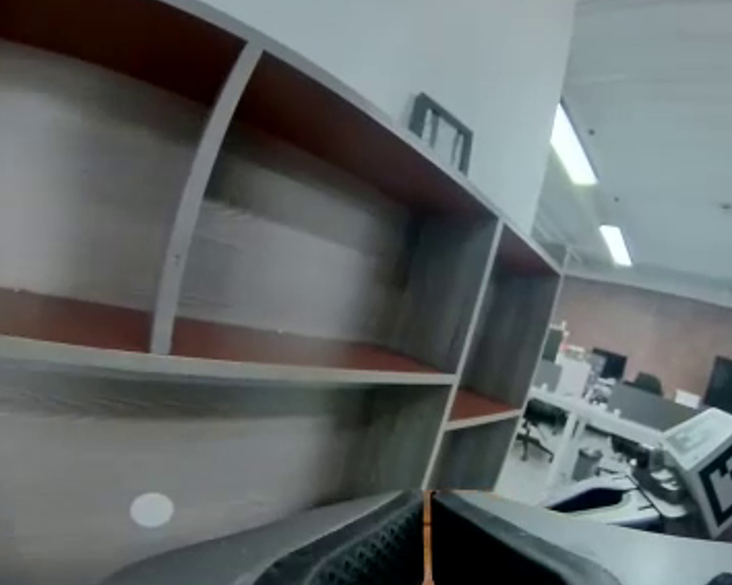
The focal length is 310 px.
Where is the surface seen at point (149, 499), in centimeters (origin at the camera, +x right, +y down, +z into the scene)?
(-25.6, 22.1, 28.1)

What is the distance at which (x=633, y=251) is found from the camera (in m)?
3.576

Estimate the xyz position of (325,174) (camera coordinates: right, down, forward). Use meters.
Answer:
(-0.049, -0.139, 0.369)

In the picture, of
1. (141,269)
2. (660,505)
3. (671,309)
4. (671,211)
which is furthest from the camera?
(671,309)

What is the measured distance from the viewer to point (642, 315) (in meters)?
3.629

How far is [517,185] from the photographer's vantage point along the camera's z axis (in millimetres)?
613

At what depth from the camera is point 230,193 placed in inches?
12.28

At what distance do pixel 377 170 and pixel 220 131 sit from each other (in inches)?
7.71

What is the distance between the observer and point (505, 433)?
52.5 centimetres

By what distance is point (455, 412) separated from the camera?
1.374 feet

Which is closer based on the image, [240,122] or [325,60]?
[240,122]

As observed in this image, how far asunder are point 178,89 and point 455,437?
2.319ft

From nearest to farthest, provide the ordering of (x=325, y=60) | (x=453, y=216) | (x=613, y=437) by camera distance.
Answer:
(x=325, y=60)
(x=453, y=216)
(x=613, y=437)

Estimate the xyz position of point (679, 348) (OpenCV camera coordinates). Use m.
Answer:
(4.497, 0.661, 3.133)

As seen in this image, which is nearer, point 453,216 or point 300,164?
point 300,164

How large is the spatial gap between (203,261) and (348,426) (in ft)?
0.978

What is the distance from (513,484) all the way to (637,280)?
385.7 cm

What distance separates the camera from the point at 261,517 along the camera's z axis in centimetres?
36.5

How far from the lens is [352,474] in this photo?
1.495 ft

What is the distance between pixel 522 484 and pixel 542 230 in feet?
11.402

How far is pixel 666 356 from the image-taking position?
324.4cm

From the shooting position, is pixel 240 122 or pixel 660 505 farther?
pixel 240 122

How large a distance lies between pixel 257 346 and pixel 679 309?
5516mm
